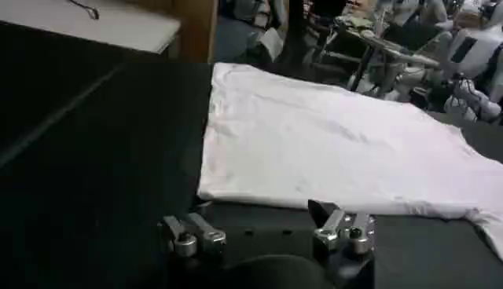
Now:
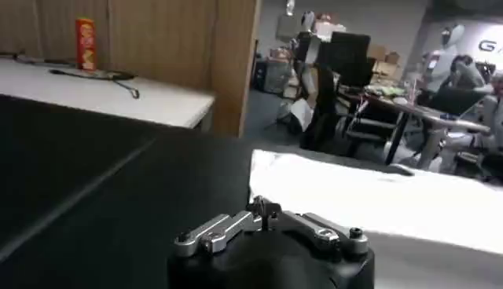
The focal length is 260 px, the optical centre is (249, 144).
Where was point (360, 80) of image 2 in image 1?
[332, 10]
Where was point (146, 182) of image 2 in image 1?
[123, 102]
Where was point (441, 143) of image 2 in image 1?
[398, 77]
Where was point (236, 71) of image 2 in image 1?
out of view
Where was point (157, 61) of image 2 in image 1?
out of view
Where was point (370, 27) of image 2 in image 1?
out of view
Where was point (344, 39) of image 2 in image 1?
out of view
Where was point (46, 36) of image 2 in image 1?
out of view
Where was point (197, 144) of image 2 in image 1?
[167, 70]
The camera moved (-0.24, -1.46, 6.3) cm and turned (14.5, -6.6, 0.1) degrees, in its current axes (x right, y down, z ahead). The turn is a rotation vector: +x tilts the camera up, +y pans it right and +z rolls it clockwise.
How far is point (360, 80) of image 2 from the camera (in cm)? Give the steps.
In image 1: (332, 10)
Lens distortion: small
Without the rotation = (332, 10) rotated by (-14.5, 6.6, -0.1) degrees = (357, 81)
Disparity in x = 357 - 360 = -3 px, too small to triangulate
Depth by eye ≈ 238.3 cm
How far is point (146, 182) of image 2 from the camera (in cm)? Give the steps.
In image 1: (123, 102)
Lens distortion: small
Without the rotation = (123, 102) rotated by (-14.5, 6.6, -0.1) degrees = (159, 169)
Disparity in x = 159 - 146 = 13 px
Pixels from centre = 159 - 249 = -90 px
Depth = (focal length × move right - pixels from centre × move ahead) / disparity = (260 × (-0.24) - (-90) × 6.3) / 13 = (-62.4 - (-567)) / 13 = 504.6 / 13 = 38.8 cm
